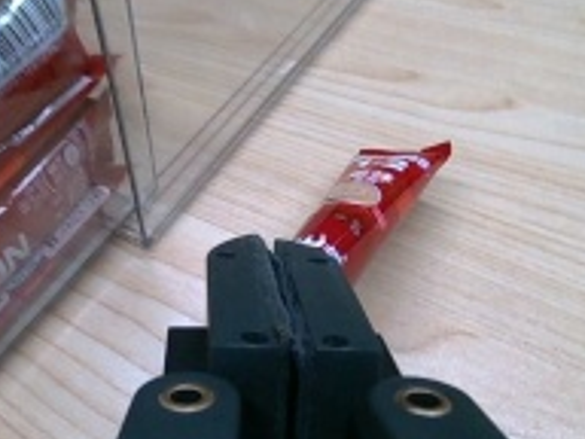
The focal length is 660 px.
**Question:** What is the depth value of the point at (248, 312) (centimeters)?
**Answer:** about 8.8 centimeters

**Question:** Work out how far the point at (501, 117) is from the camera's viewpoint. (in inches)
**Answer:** about 8.9 inches

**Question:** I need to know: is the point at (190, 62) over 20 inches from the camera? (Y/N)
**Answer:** N

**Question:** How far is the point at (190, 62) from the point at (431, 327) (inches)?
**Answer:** about 5.2 inches

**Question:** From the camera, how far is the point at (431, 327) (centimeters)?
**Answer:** about 16.8 centimeters

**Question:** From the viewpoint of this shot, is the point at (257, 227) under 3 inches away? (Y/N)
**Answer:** N

